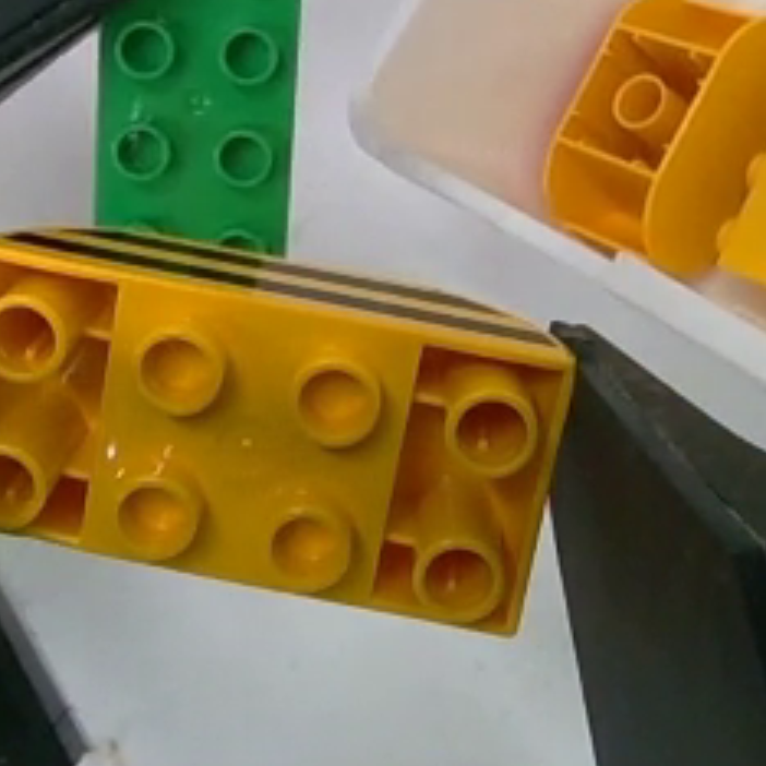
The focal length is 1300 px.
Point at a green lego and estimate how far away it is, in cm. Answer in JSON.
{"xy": [198, 57], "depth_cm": 20.0}
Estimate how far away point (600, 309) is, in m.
0.33
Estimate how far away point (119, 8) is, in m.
0.20
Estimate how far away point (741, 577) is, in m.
0.08
